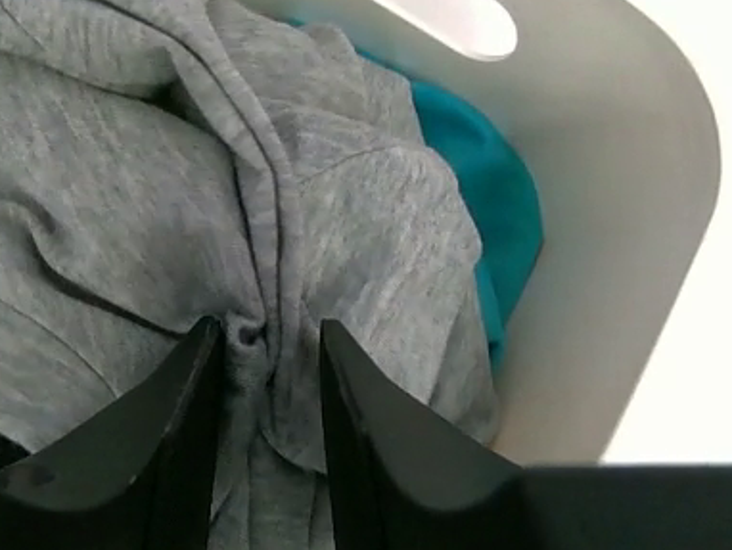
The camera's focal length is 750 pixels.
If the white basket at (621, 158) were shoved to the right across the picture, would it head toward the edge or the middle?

the edge

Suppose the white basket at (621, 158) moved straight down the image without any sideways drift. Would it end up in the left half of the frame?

no

